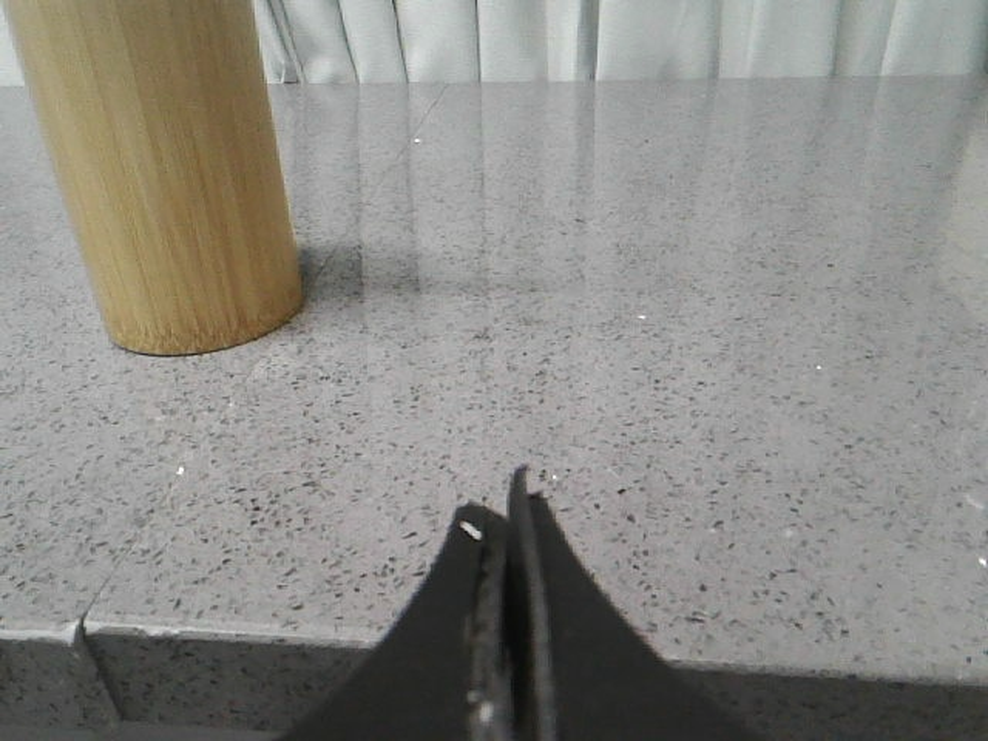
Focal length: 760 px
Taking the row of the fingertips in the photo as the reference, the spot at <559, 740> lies below it.
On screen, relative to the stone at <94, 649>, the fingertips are higher.
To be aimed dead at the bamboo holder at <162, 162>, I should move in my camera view up.
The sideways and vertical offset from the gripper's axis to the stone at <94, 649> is 3.9 inches to the left and 2.5 inches down.
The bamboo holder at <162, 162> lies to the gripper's left.
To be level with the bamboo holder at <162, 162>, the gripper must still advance 6.6 inches.
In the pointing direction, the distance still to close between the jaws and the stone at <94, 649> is 2.0 inches.
